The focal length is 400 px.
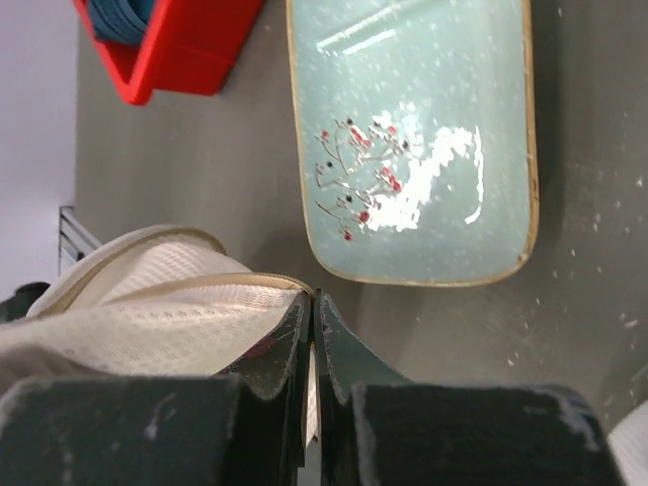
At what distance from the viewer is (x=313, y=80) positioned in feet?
0.804

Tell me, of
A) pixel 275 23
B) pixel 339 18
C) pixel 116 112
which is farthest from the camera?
pixel 116 112

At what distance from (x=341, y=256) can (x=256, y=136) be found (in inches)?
5.26

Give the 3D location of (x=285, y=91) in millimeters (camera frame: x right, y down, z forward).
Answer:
(-29, -114, 291)

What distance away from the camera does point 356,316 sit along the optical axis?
10.57 inches

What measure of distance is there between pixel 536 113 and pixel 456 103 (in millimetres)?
37

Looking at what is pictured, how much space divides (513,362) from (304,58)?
0.693ft

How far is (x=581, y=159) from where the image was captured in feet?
0.575

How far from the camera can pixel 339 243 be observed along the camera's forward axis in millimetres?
251

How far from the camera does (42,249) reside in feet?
2.180

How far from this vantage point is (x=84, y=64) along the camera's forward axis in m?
0.539

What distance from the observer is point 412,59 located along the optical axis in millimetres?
213

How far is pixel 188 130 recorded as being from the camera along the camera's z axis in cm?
38.0

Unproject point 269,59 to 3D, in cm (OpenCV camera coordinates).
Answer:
(-4.1, -14.1, 29.8)

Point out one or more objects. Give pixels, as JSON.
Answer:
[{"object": "bag", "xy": [153, 309]}]

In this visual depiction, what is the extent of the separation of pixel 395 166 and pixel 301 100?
0.240 feet

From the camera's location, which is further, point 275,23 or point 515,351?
point 275,23
